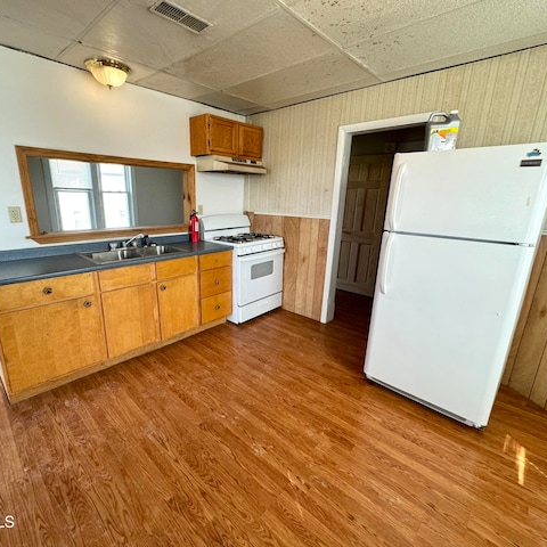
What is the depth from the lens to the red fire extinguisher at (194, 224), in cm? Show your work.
Edge pixels: (194, 210), (194, 242)
Real size across the line of sight ≈ 35.9 cm
Size in the image = 242 - 210 = 32 px
Focal length ≈ 300 px
Distance from the camera = focal length * real size / size in the image = 300 * 35.9 / 32 = 336.6 cm
